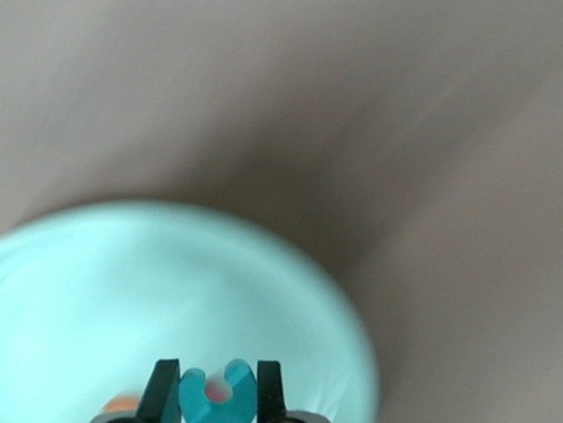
(1) how far the green plate @ (74, 296) from the spot at pixel (340, 203)
(Unit: inches) Format: JSON
Solution: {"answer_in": 4.7}
(2) Checking: how far is the spot at pixel (187, 110) from the spot at pixel (157, 22)? (Unit: inches) Format: JSON
Solution: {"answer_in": 1.3}
(3) Give me the range from the camera to the spot at pixel (431, 283). (Unit: inches) Format: JSON
Solution: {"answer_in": 9.3}
(4) What's the camera depth reading for the green plate @ (74, 296)? (Unit: inches) Format: JSON
Solution: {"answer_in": 8.2}
